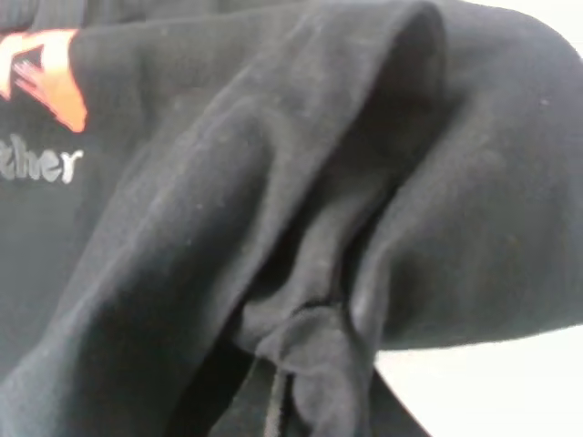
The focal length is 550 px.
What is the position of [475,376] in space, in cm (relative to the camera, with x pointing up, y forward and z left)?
(-4.3, 15.4, -5.2)

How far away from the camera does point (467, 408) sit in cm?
15.4

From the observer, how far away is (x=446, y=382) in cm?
15.6

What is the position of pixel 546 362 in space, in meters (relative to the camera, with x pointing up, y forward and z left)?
(-0.038, 0.148, -0.068)

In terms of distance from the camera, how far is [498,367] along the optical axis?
0.152 meters

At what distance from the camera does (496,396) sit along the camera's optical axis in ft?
0.497

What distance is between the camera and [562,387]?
146mm

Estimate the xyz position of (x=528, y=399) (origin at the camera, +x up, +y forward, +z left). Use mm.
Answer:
(-48, 149, -64)

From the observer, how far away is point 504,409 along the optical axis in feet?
0.494

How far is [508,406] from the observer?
0.150 m

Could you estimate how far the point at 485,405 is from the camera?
153 mm

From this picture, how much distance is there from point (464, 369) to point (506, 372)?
11 millimetres

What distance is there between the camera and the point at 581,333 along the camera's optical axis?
0.145 metres
